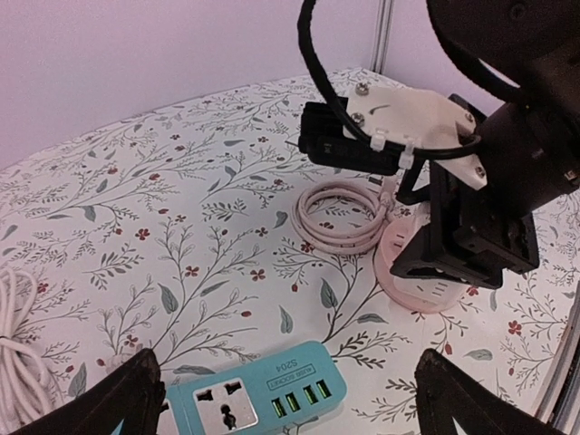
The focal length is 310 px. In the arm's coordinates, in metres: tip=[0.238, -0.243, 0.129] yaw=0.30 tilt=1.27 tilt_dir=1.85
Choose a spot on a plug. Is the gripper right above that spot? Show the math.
Plug: at (224, 405)
Going straight down, the gripper lands at: (278, 421)
Offset right in the image ~ -0.034 m
Offset up in the image ~ 0.008 m
Image right, in the arm's axes = (cos(yaw), sin(yaw)) = (cos(0.30), sin(0.30)) = (0.955, 0.296)
Image up, in the arm's axes = (-sin(yaw), cos(yaw)) = (-0.296, 0.955)
Move = offset right * image right + offset up * image up = -0.034 * (0.955, 0.296) + 0.008 * (-0.296, 0.955) = (-0.035, -0.002) m
New position = tip + move = (0.238, -0.243) + (-0.035, -0.002) = (0.203, -0.245) m
Length of the move = sqrt((-0.035)**2 + (-0.002)**2) = 0.035 m
Lined up (within 0.02 m)? 0.035 >= 0.02, so no
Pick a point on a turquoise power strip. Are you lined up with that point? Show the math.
Turquoise power strip: at (288, 387)
Going straight down, the gripper lands at: (278, 421)
Offset right in the image ~ 0.006 m
Offset up in the image ~ 0.023 m
Image right, in the arm's axes = (cos(yaw), sin(yaw)) = (cos(0.30), sin(0.30)) = (0.955, 0.296)
Image up, in the arm's axes = (-sin(yaw), cos(yaw)) = (-0.296, 0.955)
Move = offset right * image right + offset up * image up = 0.006 * (0.955, 0.296) + 0.023 * (-0.296, 0.955) = (-0.001, 0.024) m
New position = tip + move = (0.238, -0.243) + (-0.001, 0.024) = (0.237, -0.219) m
Length of the move = sqrt((-0.001)**2 + 0.024**2) = 0.024 m
Lined up (within 0.02 m)? 0.024 >= 0.02, so no
